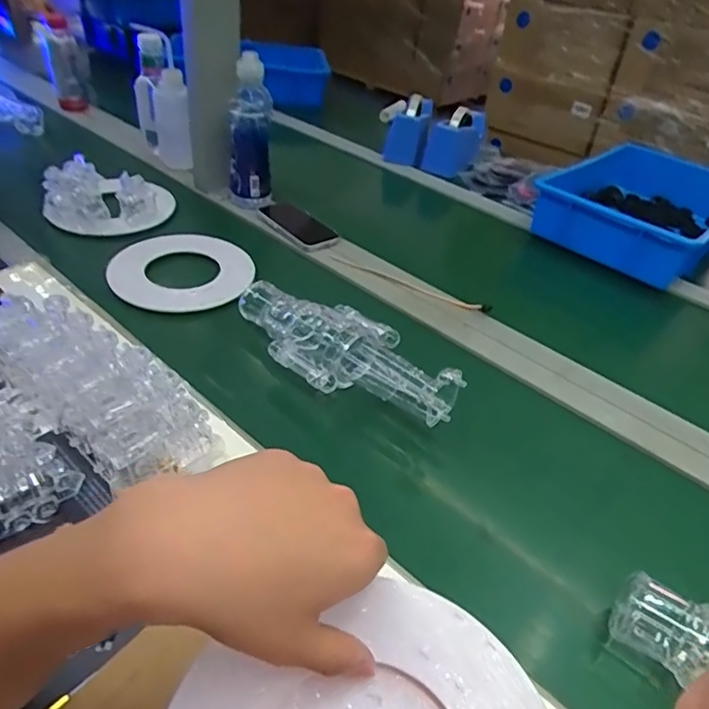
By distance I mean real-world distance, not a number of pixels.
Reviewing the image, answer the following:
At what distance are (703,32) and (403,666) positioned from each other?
1.812m

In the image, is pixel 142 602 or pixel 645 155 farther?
pixel 645 155

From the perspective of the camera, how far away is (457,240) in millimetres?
1370

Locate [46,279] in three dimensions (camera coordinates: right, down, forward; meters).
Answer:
(-0.407, -0.099, 0.736)

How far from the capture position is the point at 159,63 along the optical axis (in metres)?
1.044

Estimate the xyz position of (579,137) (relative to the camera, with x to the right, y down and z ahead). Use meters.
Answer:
(0.850, -0.818, 2.101)

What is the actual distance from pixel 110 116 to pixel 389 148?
0.631 metres

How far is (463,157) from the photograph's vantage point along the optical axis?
1.200 meters

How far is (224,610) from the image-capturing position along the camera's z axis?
0.229m

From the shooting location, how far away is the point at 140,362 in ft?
1.704

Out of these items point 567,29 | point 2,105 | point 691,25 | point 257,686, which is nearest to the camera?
point 257,686

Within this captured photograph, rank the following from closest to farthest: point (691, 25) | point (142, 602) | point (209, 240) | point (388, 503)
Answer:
1. point (142, 602)
2. point (388, 503)
3. point (209, 240)
4. point (691, 25)

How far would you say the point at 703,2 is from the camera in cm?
146.6

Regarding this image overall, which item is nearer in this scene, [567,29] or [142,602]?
[142,602]

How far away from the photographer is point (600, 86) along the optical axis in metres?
1.878

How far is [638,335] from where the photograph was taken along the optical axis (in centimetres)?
102.7

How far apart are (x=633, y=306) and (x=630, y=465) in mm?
396

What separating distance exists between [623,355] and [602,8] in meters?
1.191

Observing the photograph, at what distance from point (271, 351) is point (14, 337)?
24.8 cm

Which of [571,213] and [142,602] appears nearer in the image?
[142,602]

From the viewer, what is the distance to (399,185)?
1234mm

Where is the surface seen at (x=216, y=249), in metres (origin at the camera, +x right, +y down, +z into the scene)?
(-0.211, -0.161, 0.853)

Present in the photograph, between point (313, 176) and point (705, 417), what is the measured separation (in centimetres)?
88.2
